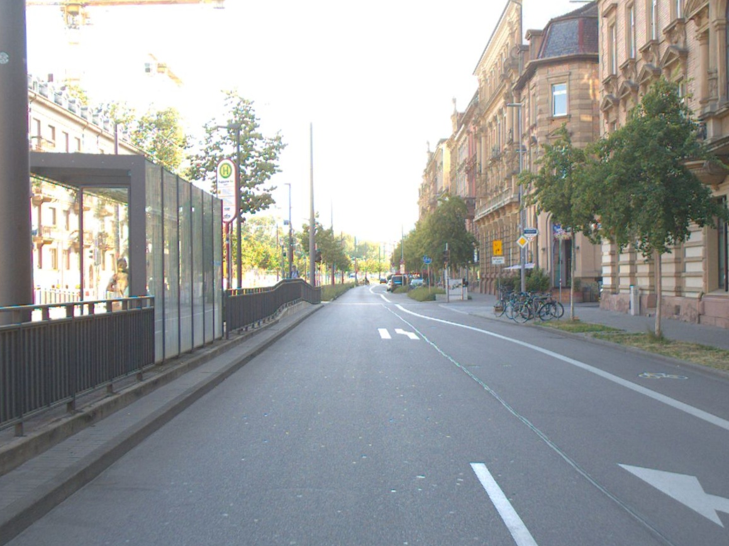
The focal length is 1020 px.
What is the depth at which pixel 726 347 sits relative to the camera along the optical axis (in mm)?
21066

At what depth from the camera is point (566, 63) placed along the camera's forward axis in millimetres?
57664

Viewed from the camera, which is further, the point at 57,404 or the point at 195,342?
the point at 195,342

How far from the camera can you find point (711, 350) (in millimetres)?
20695

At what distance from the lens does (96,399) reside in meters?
10.4

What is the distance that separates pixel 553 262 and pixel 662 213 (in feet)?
121

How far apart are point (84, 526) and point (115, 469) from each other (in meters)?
1.87

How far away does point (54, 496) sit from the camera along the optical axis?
6.72 m

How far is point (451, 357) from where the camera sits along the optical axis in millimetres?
20559

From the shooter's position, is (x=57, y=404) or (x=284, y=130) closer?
(x=57, y=404)

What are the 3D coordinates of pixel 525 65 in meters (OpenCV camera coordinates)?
(10.30, -12.71, 64.81)

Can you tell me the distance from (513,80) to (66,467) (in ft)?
205

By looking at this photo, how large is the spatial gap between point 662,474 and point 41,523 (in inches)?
189

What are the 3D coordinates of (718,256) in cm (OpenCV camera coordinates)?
(1038, -48, 2957)

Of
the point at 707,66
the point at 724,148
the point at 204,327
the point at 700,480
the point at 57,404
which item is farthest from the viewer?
the point at 707,66

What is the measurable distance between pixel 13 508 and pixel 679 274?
2964 cm

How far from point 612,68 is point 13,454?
38.1m

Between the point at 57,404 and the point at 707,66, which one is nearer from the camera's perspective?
the point at 57,404

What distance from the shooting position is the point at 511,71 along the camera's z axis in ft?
221

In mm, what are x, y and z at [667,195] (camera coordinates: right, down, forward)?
(6748, -1653, 22526)

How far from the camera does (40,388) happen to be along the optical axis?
27.5 feet

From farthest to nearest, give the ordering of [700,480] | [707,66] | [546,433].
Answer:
[707,66]
[546,433]
[700,480]

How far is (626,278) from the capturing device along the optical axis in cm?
3959
